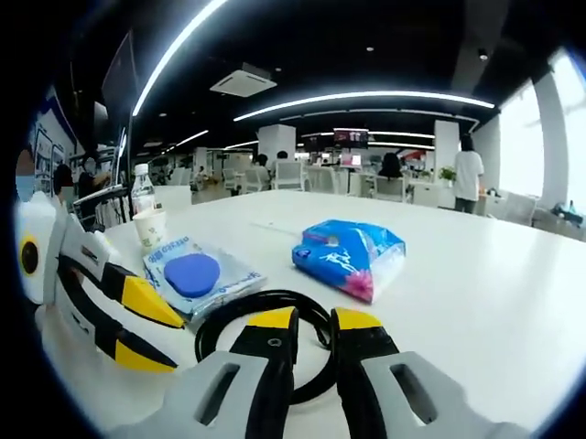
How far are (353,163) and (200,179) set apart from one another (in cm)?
409.8

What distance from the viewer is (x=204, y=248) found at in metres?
0.282

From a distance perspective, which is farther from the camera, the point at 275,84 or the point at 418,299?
the point at 275,84

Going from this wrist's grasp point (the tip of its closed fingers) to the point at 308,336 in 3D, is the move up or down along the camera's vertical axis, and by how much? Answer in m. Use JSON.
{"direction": "down", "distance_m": 0.051}

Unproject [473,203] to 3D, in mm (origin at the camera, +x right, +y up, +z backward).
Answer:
(2363, 277, -2074)

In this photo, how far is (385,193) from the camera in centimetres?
252.9

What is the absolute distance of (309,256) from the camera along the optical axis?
258 mm

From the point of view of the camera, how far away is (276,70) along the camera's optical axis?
2.604 metres

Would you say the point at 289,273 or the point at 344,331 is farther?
the point at 289,273

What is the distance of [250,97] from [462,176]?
4.320 m

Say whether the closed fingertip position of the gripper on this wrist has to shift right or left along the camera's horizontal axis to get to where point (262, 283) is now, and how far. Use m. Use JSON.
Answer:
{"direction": "left", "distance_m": 0.070}

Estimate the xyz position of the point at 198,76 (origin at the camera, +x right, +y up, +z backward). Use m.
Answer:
(-1.977, 2.588, -2.274)

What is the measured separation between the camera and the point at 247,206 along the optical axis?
2.380 feet

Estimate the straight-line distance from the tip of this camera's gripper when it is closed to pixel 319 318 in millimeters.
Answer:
60

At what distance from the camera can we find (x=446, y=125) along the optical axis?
3.526 meters

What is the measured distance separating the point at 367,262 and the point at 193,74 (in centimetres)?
387.8

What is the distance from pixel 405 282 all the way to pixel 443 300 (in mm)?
64

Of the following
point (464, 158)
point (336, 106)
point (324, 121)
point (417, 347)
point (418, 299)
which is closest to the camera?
point (417, 347)

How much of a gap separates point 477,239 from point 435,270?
288 mm

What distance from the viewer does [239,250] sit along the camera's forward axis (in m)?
0.343

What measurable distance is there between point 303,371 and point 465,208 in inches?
121.85

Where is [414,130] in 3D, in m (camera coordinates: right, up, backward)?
(2.763, 2.455, -4.228)

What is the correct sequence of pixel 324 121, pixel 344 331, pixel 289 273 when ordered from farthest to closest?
1. pixel 324 121
2. pixel 289 273
3. pixel 344 331

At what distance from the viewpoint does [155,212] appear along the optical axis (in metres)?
0.290

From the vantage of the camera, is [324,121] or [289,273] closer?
[289,273]

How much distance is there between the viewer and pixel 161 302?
0.325 ft

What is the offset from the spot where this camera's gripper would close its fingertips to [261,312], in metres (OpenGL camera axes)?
(-0.062, -0.038, -0.056)
